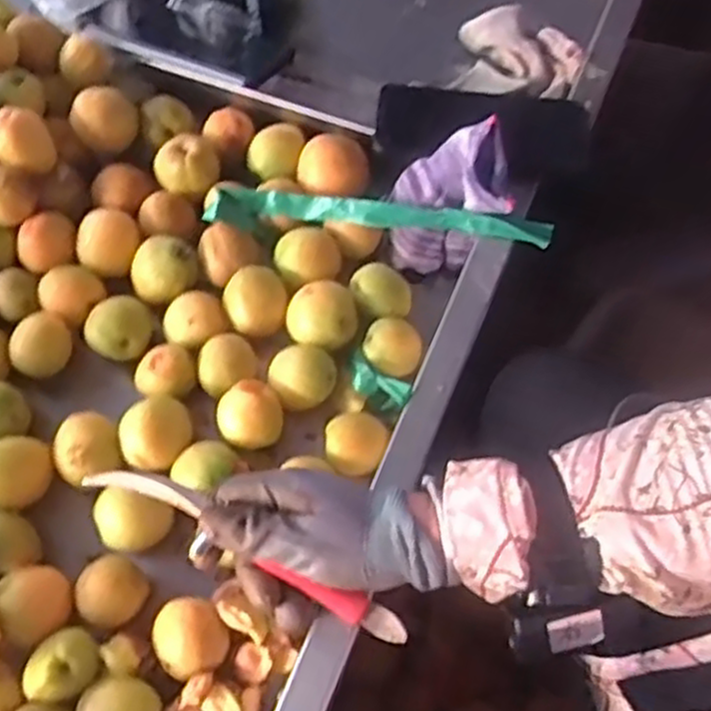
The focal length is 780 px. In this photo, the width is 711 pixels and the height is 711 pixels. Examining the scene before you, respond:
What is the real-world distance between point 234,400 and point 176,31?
1.190 ft

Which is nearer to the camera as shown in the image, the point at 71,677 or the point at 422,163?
the point at 71,677

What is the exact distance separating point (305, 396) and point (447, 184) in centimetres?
19.6

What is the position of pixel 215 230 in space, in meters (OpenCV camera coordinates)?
(-0.107, -0.095, 0.591)

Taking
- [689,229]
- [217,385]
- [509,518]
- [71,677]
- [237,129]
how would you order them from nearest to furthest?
[509,518] < [71,677] < [217,385] < [237,129] < [689,229]

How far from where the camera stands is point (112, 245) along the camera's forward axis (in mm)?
591

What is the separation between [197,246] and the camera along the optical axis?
2.023 ft

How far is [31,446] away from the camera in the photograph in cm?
52.3

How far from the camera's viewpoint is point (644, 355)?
119.3cm

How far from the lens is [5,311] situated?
582 millimetres

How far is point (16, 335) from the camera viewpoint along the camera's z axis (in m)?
0.558

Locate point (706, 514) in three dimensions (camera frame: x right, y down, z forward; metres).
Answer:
(0.172, 0.078, 0.385)

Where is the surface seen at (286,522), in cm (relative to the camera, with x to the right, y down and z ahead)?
(-3.7, 8.9, 41.0)

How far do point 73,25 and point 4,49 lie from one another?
6.3 cm

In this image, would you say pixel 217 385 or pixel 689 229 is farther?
pixel 689 229

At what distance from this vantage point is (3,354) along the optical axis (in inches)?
22.08

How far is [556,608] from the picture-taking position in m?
0.433

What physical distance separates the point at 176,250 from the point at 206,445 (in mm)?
159

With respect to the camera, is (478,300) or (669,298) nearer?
(478,300)

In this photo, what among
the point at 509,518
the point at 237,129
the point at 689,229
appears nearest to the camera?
the point at 509,518

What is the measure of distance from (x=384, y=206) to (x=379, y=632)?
0.999 ft

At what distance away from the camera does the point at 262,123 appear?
0.654 metres

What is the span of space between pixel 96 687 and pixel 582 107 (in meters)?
0.548
